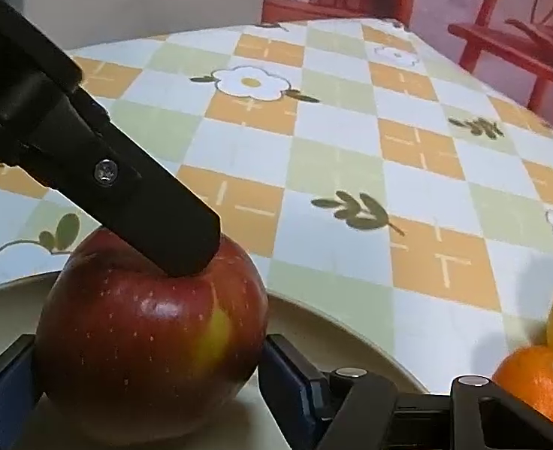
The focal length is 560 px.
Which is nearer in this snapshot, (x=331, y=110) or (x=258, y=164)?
(x=258, y=164)

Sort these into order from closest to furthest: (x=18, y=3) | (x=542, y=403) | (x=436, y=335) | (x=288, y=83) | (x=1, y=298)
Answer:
1. (x=1, y=298)
2. (x=542, y=403)
3. (x=436, y=335)
4. (x=288, y=83)
5. (x=18, y=3)

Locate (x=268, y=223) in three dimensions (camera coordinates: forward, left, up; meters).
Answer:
(0.261, 0.004, 0.001)

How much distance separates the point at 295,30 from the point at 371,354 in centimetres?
38.9

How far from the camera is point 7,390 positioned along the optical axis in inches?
3.92

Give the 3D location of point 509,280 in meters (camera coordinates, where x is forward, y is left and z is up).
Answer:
(0.260, -0.117, -0.027)

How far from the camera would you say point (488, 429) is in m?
0.086

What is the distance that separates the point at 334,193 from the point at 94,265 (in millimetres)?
188

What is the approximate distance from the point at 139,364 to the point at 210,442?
0.064 m

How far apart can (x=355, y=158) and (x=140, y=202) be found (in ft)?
0.739

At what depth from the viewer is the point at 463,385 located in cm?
9.4

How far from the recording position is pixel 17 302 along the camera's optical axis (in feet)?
0.497

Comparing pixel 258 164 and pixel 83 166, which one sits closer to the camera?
pixel 83 166

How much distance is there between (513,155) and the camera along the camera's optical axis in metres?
0.369

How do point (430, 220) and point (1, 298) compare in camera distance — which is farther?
point (430, 220)

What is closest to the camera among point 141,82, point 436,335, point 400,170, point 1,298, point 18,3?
point 1,298

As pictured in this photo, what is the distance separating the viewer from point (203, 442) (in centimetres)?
16.3

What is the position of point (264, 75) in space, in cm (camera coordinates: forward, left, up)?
(39.2, 0.6, 10.6)

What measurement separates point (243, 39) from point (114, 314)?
0.375 meters

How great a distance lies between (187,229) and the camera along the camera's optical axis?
117 mm

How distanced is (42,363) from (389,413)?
76 mm

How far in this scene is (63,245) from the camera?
225 millimetres

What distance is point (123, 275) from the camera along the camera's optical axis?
4.58 inches
